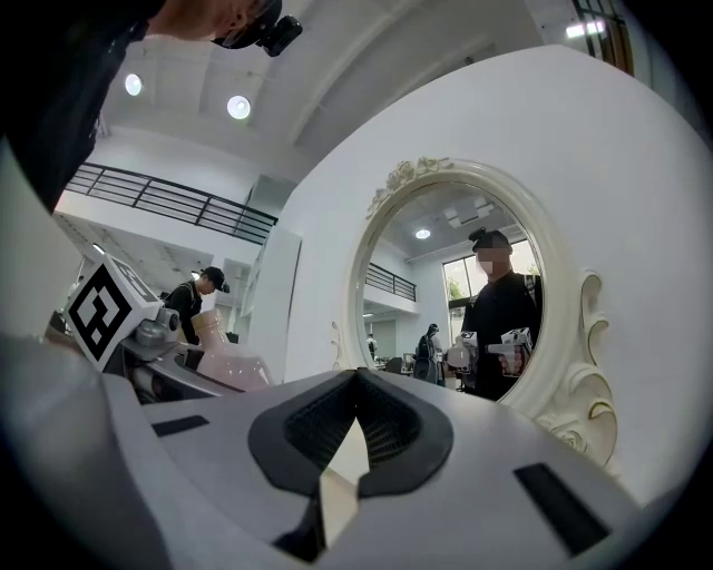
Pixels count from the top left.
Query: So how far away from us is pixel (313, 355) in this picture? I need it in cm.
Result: Its depth is about 69.4 cm.
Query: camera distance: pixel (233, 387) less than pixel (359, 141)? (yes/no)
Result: yes
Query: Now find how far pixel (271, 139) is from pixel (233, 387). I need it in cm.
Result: I get 545.8 cm.
